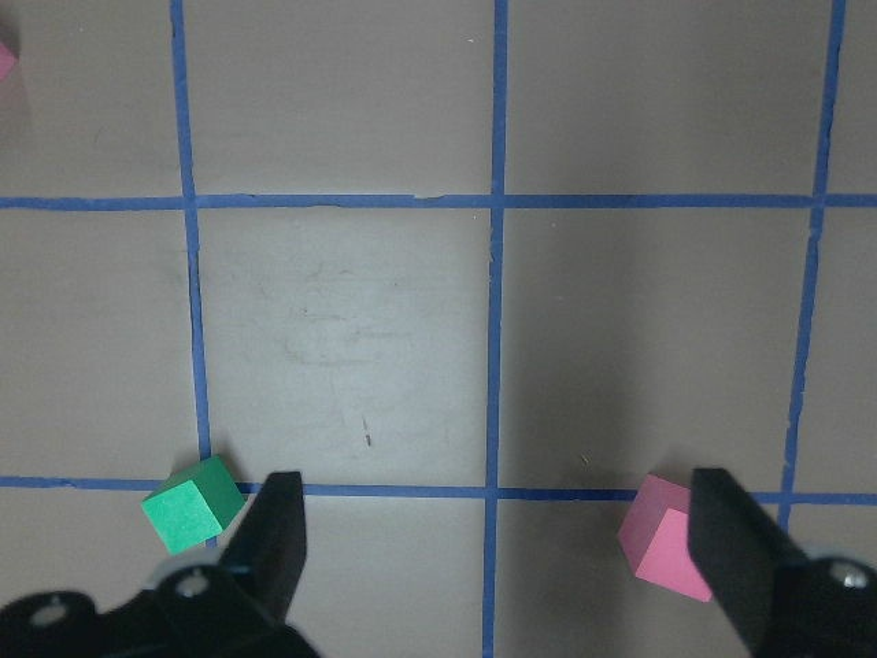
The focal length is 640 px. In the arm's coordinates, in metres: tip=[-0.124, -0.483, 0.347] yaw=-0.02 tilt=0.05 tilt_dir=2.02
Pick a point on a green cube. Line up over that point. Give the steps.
Green cube: at (196, 503)
Spot straight below the gripper: (485, 304)
Error right in the picture ≈ -0.224 m
Error up in the picture ≈ -0.147 m
Picture right, in the arm's axes = (cos(yaw), sin(yaw)) = (cos(-0.02), sin(-0.02)) = (1.000, -0.020)
Picture up, in the arm's axes = (-sin(yaw), cos(yaw)) = (0.020, 1.000)
Move = error right × picture right + error up × picture up = -0.224 × (1.000, -0.020) + (-0.147) × (0.020, 1.000) = (-0.227, -0.143) m
Goal = tip + move = (-0.124, -0.483) + (-0.227, -0.143) = (-0.351, -0.626) m
Distance to move = √((-0.227)² + (-0.143)²) = 0.268 m
Already lined up (within 0.02 m)? 0.268 ≥ 0.02, so no
